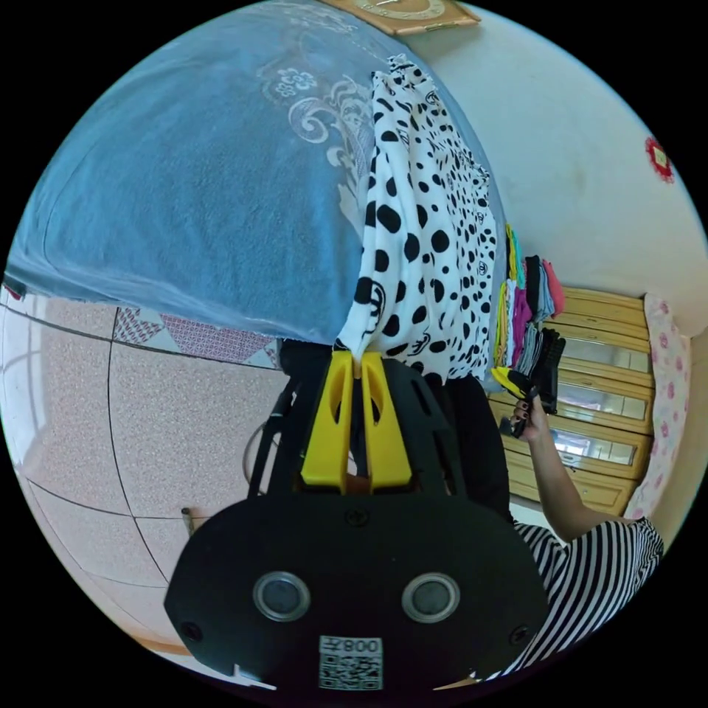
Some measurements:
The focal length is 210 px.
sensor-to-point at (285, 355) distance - 65.7 cm
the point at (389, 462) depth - 6.6 cm
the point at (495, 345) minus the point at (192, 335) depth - 24.8 cm
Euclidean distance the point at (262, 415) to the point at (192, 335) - 43.2 cm
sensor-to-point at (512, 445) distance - 162.0 cm
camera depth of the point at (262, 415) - 81.6 cm
